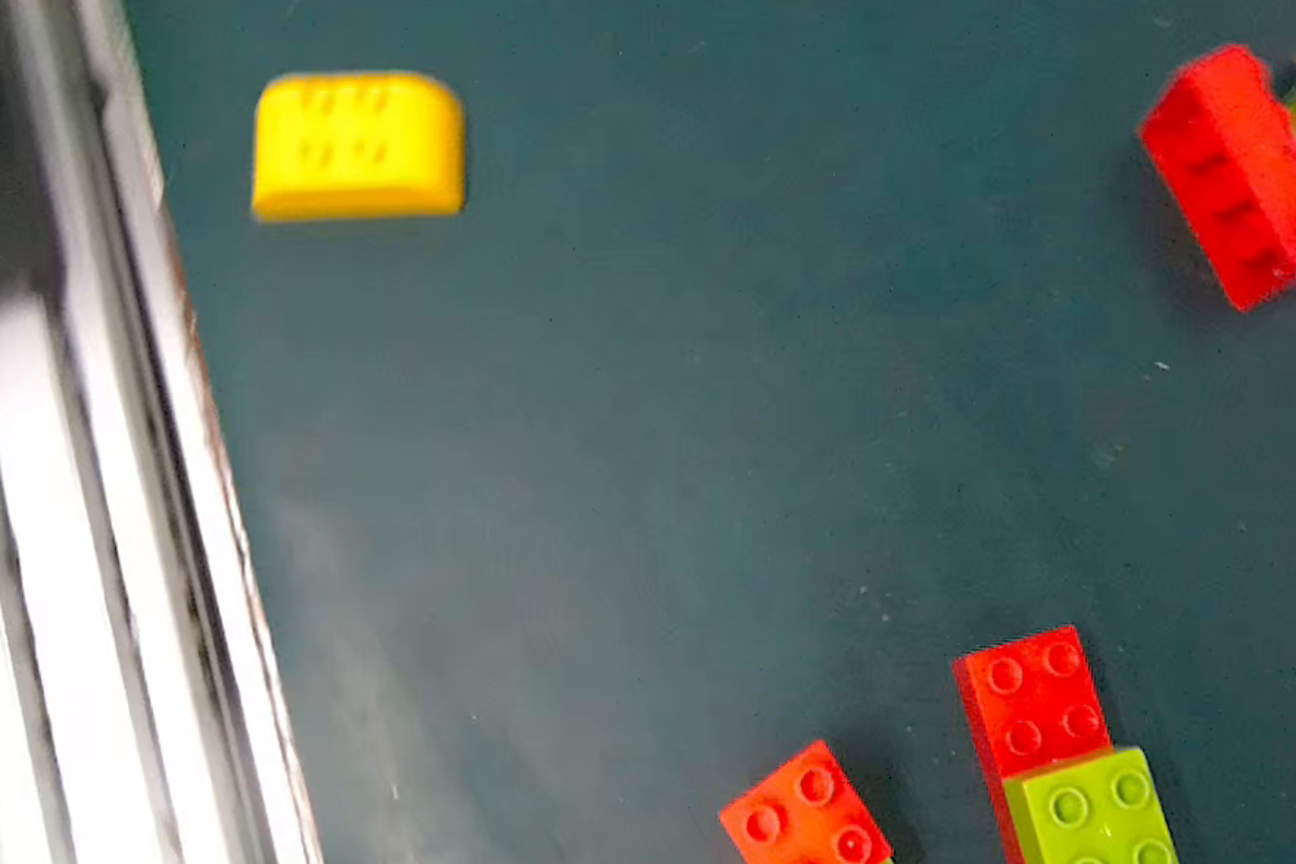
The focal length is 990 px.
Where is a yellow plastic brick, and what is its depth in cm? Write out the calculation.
Location: (358, 136)
Endpoints: (255, 147), (461, 143)
Span in the image = √((461 − 255)² + (147 − 143)²) = 206 px
Physical span ≈ 6.3 cm
Distance from the camera = focal length × physical span / span in the image = 990 × 6.3 / 206 = 30.3 cm
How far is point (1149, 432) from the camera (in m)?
0.31
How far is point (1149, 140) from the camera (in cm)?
32.1
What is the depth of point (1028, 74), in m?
0.33
